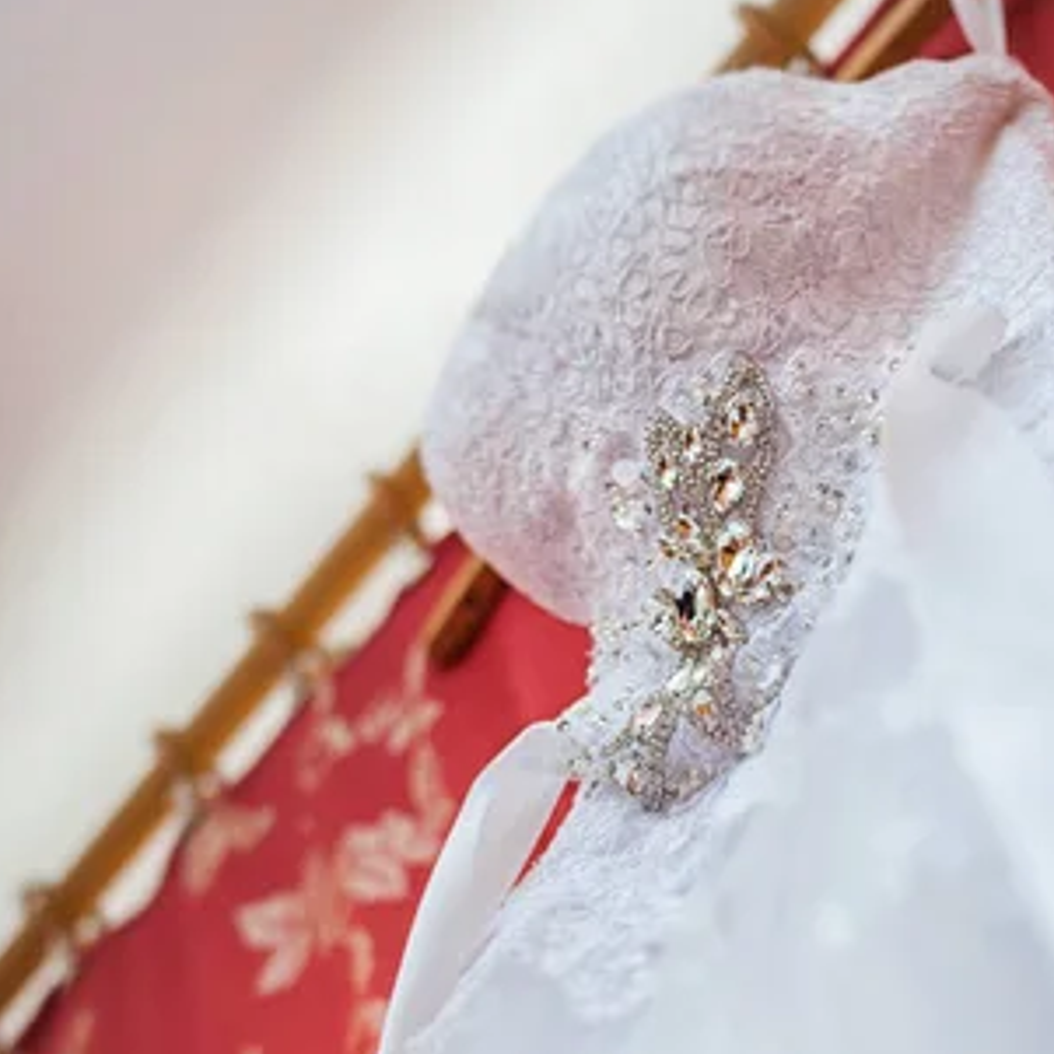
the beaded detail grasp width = 7.6 cm
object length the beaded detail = 18.0 cm
